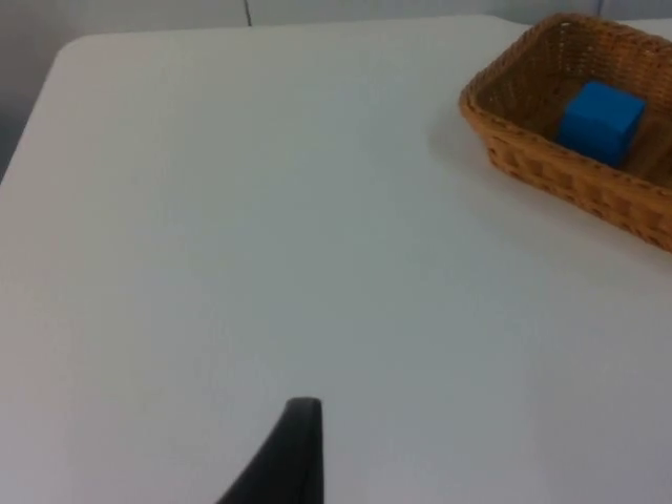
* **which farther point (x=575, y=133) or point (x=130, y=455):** Point (x=575, y=133)
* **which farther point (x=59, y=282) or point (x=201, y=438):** Point (x=59, y=282)
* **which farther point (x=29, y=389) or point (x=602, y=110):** Point (x=602, y=110)
